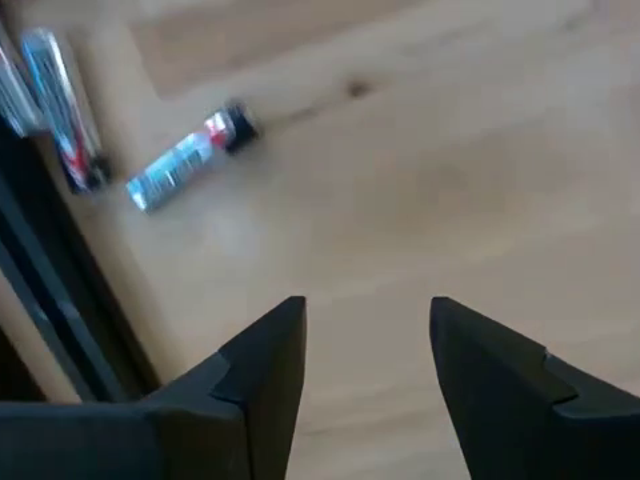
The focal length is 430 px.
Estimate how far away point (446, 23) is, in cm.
13.5
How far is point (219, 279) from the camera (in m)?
0.168
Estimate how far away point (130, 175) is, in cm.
15.7
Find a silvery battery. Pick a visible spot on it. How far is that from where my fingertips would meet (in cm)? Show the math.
Where the fingertips would meet: at (374, 319), depth ≈ 11.0 cm
Silvery battery: at (60, 94), depth ≈ 13.9 cm
Forward = object depth − fingertip depth = 13.9 − 11.0 = 2.9 cm
Right of the fingertips ≈ -9.9 cm
Down from the fingertips ≈ -6.8 cm
Distance = √(forward² + right² + down²) = √(2.9² + (-9.9)² + (-6.8)²) = 12.4 cm
